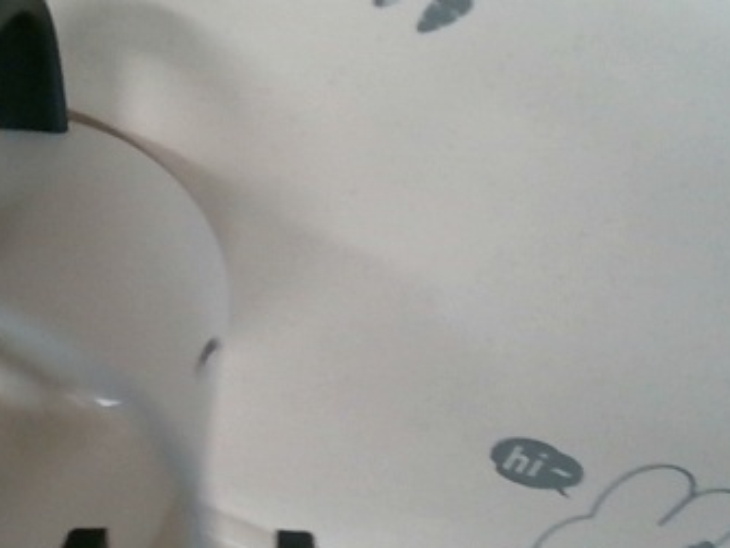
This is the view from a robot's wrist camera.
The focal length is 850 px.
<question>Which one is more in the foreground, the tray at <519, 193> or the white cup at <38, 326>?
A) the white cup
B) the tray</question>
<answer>A</answer>
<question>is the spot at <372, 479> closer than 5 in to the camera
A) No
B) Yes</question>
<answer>A</answer>
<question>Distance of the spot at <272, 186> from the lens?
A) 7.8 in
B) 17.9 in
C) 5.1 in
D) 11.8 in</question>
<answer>A</answer>
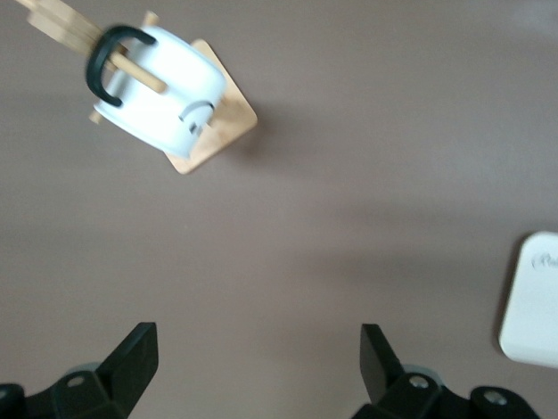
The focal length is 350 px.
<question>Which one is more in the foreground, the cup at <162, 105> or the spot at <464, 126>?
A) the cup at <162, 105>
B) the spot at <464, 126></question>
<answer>A</answer>
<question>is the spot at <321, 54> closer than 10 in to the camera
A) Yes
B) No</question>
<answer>B</answer>
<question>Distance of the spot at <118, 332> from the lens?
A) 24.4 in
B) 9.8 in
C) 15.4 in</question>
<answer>A</answer>
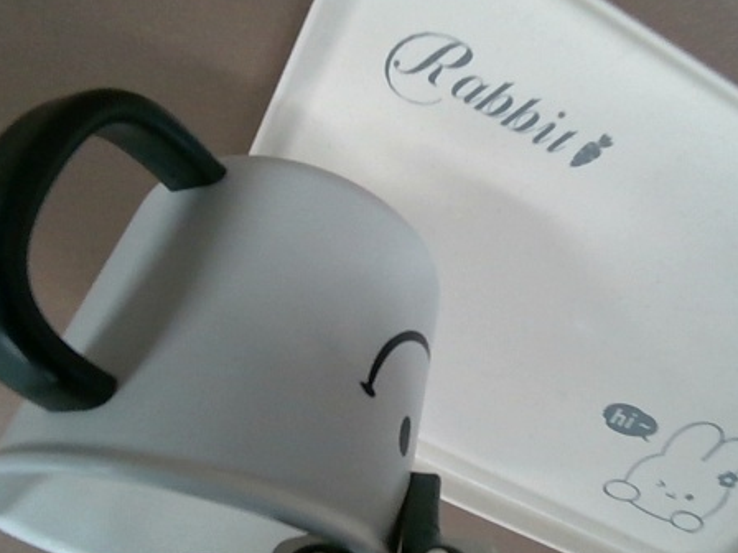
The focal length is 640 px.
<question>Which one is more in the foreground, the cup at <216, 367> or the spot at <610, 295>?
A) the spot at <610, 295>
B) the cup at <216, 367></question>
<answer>B</answer>
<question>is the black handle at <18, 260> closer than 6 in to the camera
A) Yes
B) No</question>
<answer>A</answer>
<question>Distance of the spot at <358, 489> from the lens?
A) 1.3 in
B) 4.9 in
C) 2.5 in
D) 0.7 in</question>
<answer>B</answer>
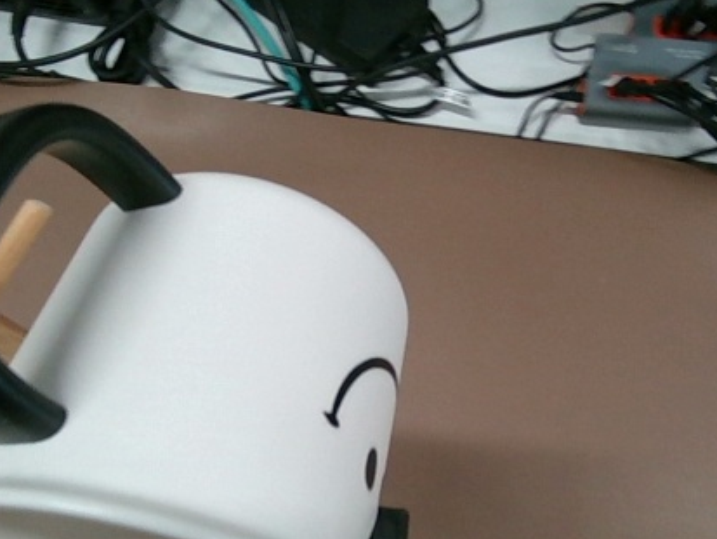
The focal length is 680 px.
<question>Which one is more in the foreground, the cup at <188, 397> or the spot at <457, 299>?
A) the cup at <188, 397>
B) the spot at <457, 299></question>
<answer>A</answer>
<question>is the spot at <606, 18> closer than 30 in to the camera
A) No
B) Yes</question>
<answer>B</answer>
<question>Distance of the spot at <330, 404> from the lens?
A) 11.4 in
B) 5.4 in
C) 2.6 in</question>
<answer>B</answer>
